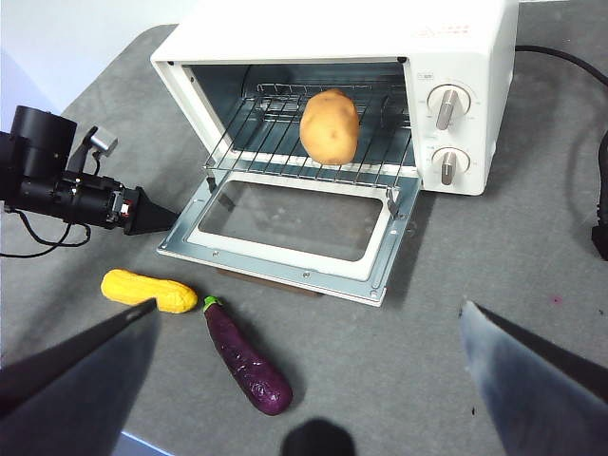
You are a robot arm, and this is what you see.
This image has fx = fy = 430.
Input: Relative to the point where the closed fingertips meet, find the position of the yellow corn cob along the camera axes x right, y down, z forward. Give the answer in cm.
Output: (-22.2, 4.7, 38.1)
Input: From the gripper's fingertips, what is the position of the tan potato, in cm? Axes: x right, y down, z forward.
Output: (1.9, -13.6, 30.3)
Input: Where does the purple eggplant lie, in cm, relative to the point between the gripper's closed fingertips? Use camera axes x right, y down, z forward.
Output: (-4.5, 12.0, 26.3)
